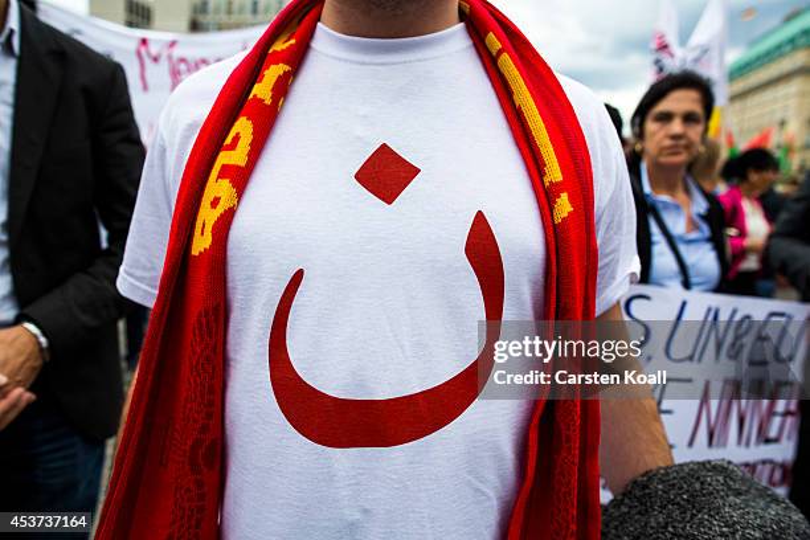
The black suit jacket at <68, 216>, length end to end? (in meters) 0.66 meters
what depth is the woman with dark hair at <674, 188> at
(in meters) 2.32 meters
